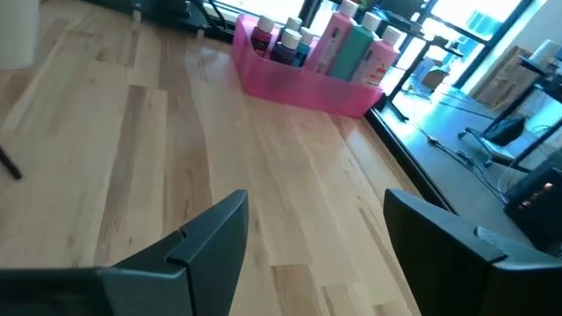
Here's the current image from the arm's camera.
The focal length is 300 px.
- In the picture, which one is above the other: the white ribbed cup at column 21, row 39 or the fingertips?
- The white ribbed cup at column 21, row 39 appears above the fingertips in the picture.
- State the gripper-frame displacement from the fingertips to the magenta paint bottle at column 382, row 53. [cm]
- Getting the fingertips onto the magenta paint bottle at column 382, row 53 requires moving 13.3 cm to the right, 2.7 cm up and 42.0 cm forward.
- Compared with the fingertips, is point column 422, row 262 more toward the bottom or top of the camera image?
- Point column 422, row 262 is closer to the bottom edge than the fingertips.
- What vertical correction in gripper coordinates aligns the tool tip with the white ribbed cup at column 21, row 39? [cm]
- The TCP, moving up or down in the gripper frame to center on the white ribbed cup at column 21, row 39, needs to go 5.2 cm up.
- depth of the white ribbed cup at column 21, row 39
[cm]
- The range from the camera to the white ribbed cup at column 21, row 39 is 30.3 cm.
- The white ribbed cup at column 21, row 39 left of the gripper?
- Yes.
